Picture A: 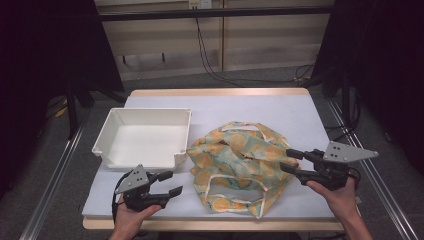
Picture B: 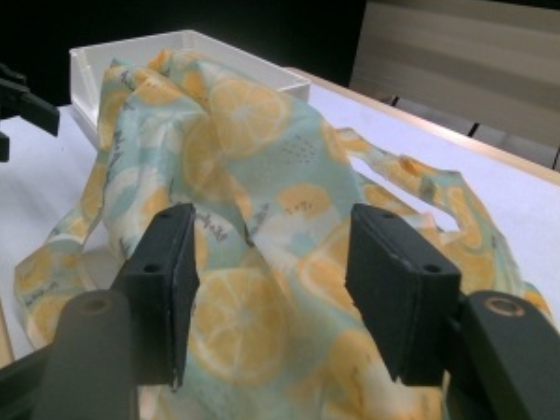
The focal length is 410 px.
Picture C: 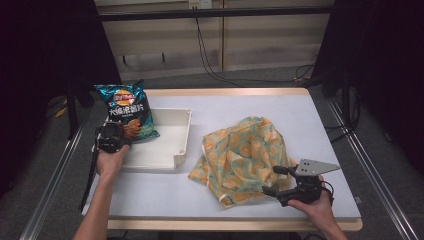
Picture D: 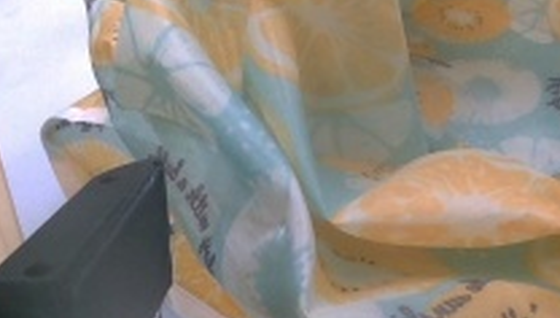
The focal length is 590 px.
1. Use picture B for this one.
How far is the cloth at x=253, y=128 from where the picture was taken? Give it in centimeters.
roughly 21.7 centimetres
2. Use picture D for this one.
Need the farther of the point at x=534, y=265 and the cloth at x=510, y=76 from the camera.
the cloth at x=510, y=76
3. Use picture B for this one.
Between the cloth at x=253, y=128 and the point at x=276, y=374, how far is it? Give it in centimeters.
roughly 12.4 centimetres
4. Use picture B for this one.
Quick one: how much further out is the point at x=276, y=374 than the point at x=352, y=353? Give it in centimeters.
roughly 3.2 centimetres
